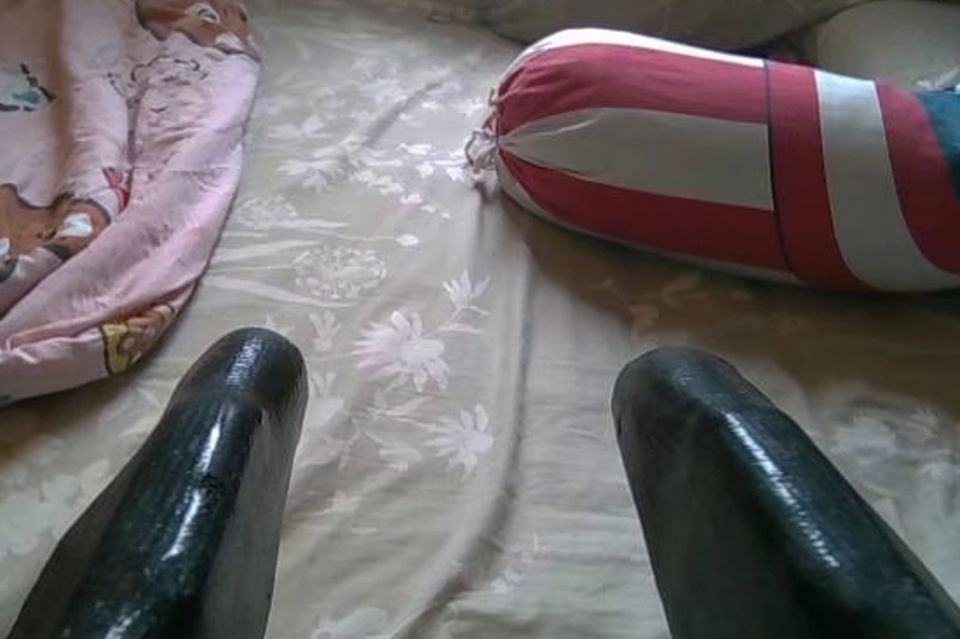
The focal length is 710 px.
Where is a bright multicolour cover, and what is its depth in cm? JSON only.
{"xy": [800, 173], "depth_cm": 64.5}
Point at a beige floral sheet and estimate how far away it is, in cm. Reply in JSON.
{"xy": [467, 606], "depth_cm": 43.4}
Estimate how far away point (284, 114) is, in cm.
87.9
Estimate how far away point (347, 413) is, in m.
0.536
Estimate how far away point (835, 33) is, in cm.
106.9
